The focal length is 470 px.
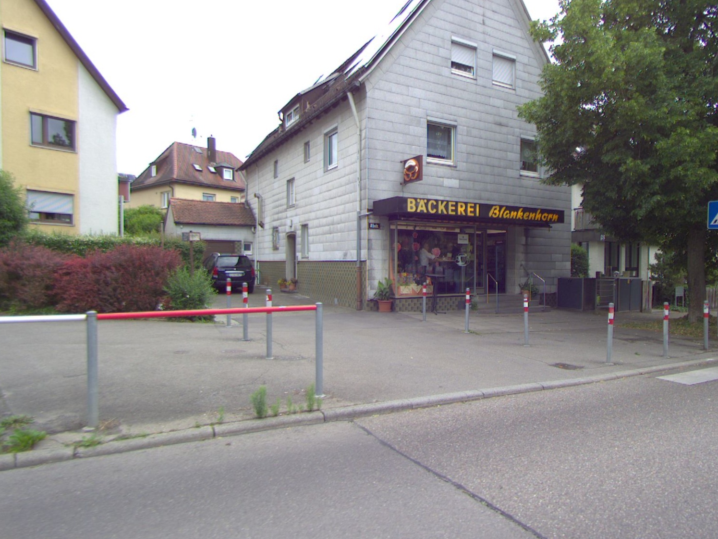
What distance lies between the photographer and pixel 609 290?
17.2 metres

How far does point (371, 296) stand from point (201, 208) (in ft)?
43.9

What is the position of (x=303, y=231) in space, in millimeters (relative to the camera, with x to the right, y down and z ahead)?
(-2119, -1404, 18595)

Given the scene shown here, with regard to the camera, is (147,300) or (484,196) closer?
(147,300)

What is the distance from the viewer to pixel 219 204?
24.7m

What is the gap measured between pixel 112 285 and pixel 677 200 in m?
12.7

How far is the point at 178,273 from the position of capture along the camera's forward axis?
11057 mm

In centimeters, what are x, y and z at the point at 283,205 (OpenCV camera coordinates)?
(-314, -258, 2025)

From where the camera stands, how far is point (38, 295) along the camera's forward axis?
10.8 metres

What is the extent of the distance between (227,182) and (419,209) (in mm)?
30915

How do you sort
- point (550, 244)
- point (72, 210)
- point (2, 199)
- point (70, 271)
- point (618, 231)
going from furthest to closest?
point (72, 210) > point (550, 244) > point (618, 231) > point (2, 199) > point (70, 271)

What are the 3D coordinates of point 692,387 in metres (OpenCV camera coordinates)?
(4.42, 1.50, 5.90)

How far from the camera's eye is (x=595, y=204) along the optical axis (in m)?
11.5

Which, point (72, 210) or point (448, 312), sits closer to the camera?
point (448, 312)

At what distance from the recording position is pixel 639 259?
23.8 m

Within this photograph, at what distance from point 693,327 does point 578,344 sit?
14.8 feet

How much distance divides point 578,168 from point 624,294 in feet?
26.6

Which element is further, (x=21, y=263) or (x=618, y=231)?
(x=618, y=231)

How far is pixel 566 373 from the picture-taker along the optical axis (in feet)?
21.3

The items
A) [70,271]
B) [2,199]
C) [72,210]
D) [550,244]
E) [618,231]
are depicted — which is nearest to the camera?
[70,271]

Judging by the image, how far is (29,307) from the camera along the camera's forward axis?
1084 cm

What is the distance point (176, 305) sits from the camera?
10.9 m

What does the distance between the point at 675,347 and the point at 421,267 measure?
7771mm
